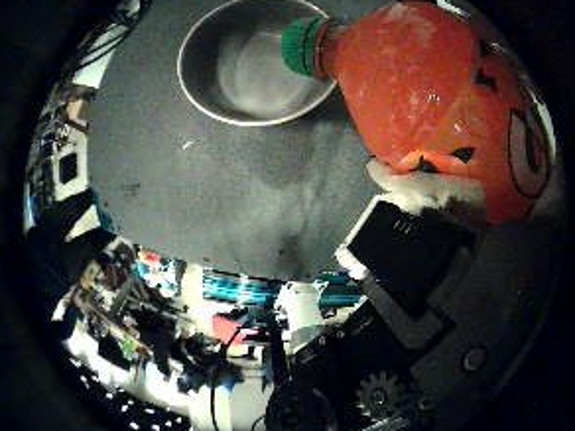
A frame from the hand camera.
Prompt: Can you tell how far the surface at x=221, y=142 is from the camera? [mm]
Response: 178

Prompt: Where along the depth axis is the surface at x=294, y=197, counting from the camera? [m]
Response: 0.22

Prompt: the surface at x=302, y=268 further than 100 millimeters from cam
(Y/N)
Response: Y

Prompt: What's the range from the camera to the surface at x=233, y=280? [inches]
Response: 16

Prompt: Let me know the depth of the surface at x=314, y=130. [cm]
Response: 18

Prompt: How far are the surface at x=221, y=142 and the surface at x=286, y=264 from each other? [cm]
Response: 22

